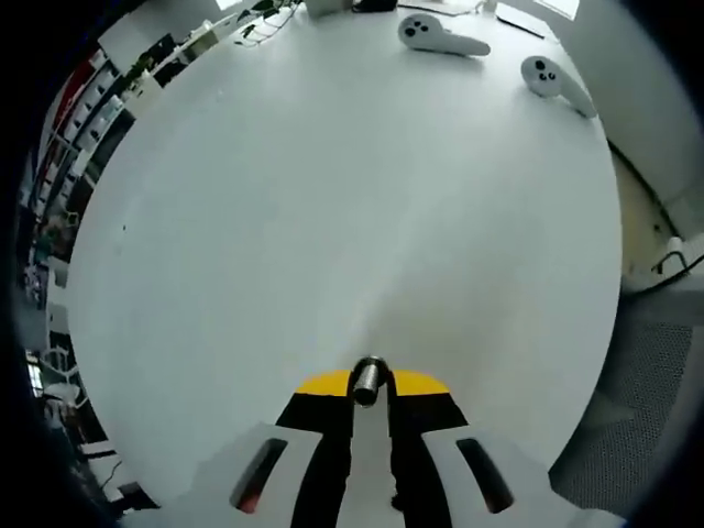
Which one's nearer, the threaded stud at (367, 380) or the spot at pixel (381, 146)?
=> The threaded stud at (367, 380)
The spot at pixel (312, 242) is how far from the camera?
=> Approximately 160 mm
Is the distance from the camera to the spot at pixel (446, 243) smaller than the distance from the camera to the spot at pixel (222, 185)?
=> Yes
